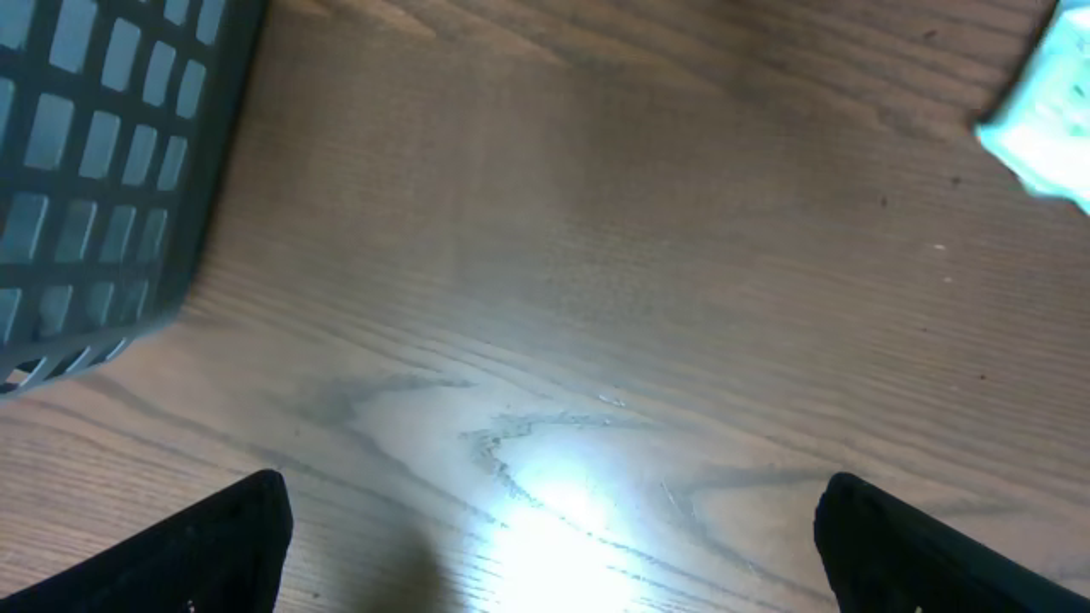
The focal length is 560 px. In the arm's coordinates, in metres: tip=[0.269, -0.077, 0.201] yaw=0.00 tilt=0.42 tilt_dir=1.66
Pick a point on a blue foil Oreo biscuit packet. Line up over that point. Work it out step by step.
Blue foil Oreo biscuit packet: at (1034, 135)
Spot straight below the gripper: (562, 354)
Error right in the image ≈ 0.241 m
Error up in the image ≈ 0.118 m
Image right, in the arm's axes = (cos(yaw), sin(yaw)) = (cos(0.00), sin(0.00)) = (1.000, 0.000)
Image up, in the arm's axes = (-sin(yaw), cos(yaw)) = (0.000, 1.000)
Move = error right × image right + error up × image up = 0.241 × (1.000, 0.000) + 0.118 × (0.000, 1.000) = (0.241, 0.118) m
Goal = tip + move = (0.269, -0.077) + (0.241, 0.118) = (0.510, 0.041) m
Distance to move = √(0.241² + 0.118²) = 0.268 m
Lined up before moving (within 0.02 m)? 0.268 ≥ 0.02, so no
